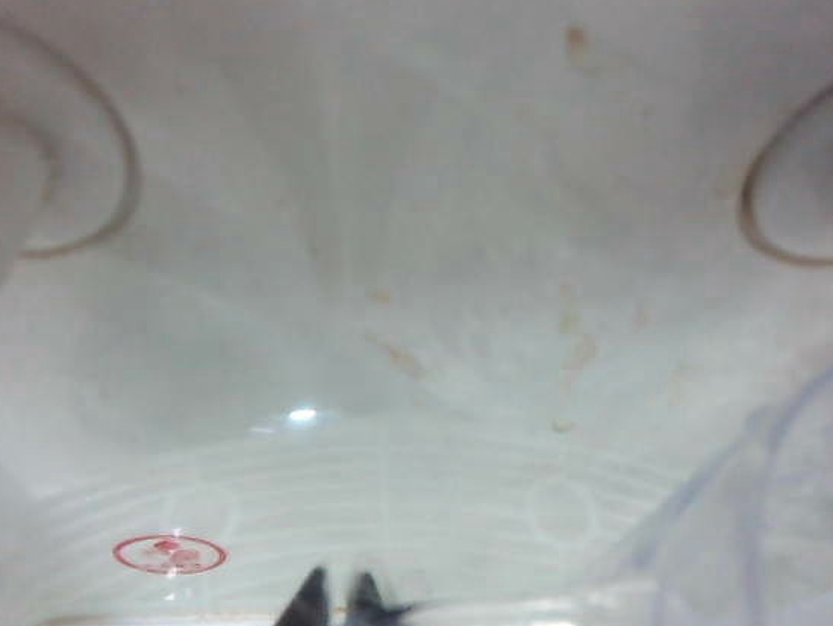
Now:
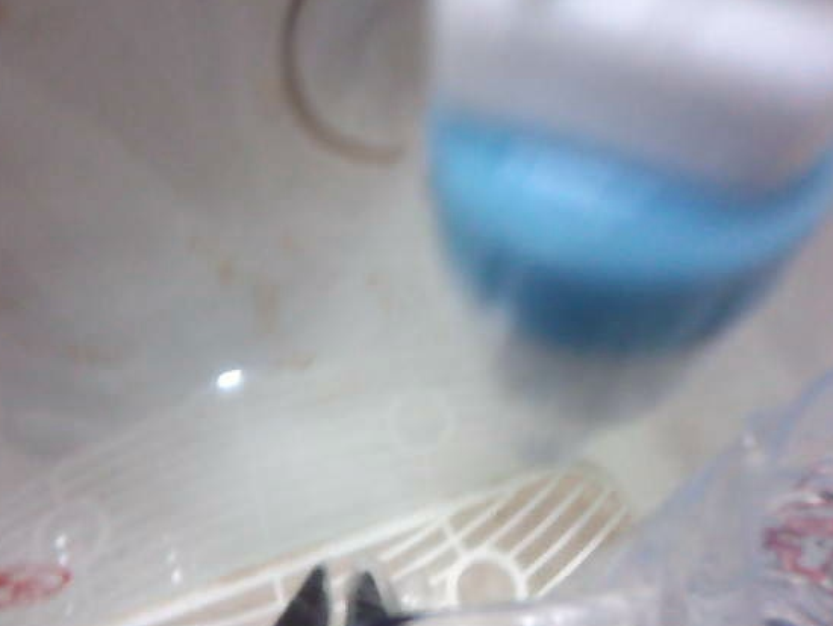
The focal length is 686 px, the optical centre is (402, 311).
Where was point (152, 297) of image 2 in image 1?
[493, 329]
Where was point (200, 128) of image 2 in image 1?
[655, 190]
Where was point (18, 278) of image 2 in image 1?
[408, 278]
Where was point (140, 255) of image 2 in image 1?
[515, 288]
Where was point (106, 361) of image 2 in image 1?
[413, 374]
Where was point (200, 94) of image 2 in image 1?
[680, 160]
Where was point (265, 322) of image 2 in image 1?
[564, 381]
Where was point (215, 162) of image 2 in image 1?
[641, 224]
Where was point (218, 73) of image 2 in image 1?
[709, 146]
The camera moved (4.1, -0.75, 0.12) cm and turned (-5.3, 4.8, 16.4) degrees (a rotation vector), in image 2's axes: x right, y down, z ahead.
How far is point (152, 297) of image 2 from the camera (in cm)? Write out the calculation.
Match in image 1: (493, 329)
Lens distortion: small
Corrected for the turn = (493, 329) rotated by (5.3, -4.8, -16.4) degrees = (428, 248)
Shift in x = 428 − 152 = 276 px
Pixels from centre = 428 − 402 = 26 px
Depth = (focal length × move right − pixels from centre × move ahead) / shift = (686 × 4.1 − 26 × 0.12) / 276 = (2812.6 − 3.12) / 276 = 2809.48 / 276 = 10.2 cm
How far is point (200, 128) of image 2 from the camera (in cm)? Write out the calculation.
Match in image 1: (655, 190)
Lens distortion: small
Corrected for the turn = (655, 190) rotated by (5.3, -4.8, -16.4) degrees = (545, 69)
Shift in x = 545 − 200 = 345 px
Pixels from centre = 545 − 402 = 143 px
Depth = (focal length × move right − pixels from centre × move ahead) / shift = (686 × 4.1 − 143 × 0.12) / 345 = (2812.6 − 17.16) / 345 = 2795.44 / 345 = 8.1 cm
